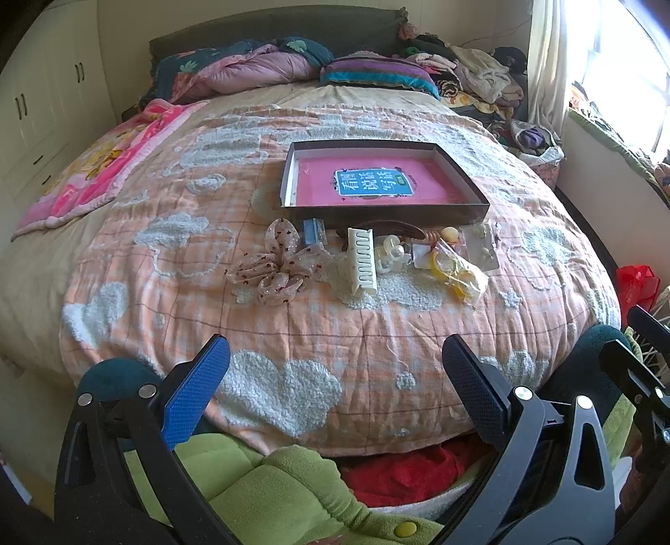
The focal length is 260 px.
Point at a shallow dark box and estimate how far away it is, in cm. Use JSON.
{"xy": [461, 210], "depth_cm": 32.7}
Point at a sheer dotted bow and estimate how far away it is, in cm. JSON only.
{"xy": [279, 266], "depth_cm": 28.3}
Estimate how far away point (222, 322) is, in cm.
25.6
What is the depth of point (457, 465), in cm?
23.3
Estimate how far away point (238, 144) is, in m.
0.532
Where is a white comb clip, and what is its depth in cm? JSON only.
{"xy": [363, 260], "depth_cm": 27.4}
